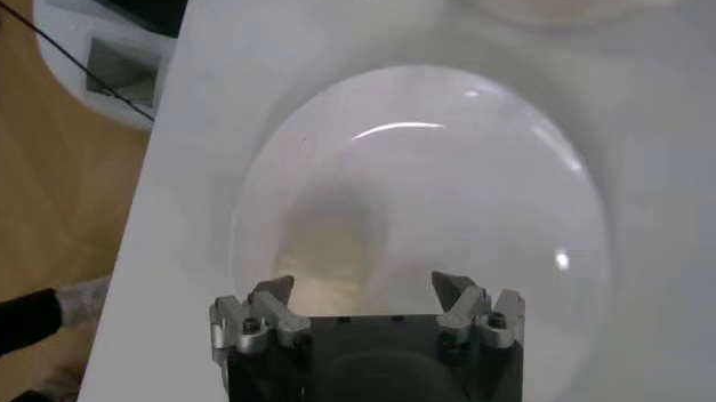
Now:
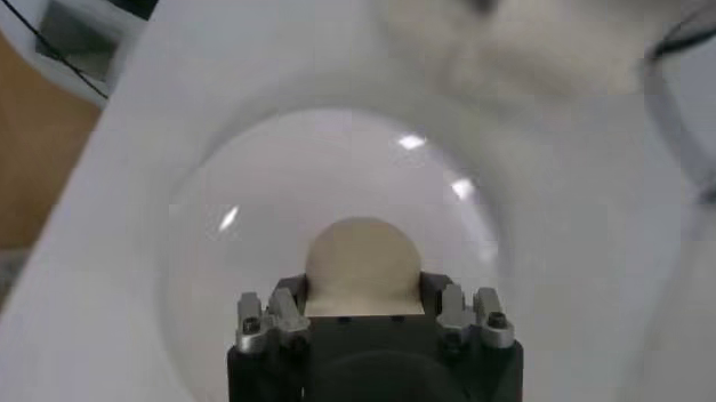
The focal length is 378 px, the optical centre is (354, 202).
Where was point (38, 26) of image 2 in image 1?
[88, 65]
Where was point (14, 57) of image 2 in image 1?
[73, 102]
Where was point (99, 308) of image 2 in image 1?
[181, 317]
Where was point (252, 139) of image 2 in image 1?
[304, 119]
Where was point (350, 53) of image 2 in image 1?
[391, 9]
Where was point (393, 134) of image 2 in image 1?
[454, 86]
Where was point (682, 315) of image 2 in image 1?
out of view
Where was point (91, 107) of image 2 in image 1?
[144, 134]
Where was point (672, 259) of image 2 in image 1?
out of view
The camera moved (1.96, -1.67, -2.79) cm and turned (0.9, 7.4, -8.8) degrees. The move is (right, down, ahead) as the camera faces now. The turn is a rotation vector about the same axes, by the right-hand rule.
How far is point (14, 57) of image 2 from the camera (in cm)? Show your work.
In image 1: (73, 102)
Lens distortion: small
With the camera's turn undone = (73, 102) rotated by (-0.9, -7.4, 8.8) degrees = (12, 47)
Parallax in y = 47 - 57 = -10 px
Pixels from centre = 47 - 202 = -155 px
Depth = (focal length × move down - pixels from centre × move ahead) / parallax = (378 × (-1.67) - (-155) × (-2.79)) / (-10) = (-631.26 - 432.45) / (-10) = -1063.71 / (-10) = 106.4 cm
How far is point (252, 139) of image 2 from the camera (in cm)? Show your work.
In image 1: (304, 119)
Lens distortion: small
With the camera's turn undone = (304, 119) rotated by (-0.9, -7.4, 8.8) degrees = (267, 113)
Parallax in y = 113 - 139 = -26 px
Pixels from centre = 113 - 202 = -89 px
Depth = (focal length × move down - pixels from centre × move ahead) / parallax = (378 × (-1.67) - (-89) × (-2.79)) / (-26) = (-631.26 - 248.31) / (-26) = -879.57 / (-26) = 33.8 cm
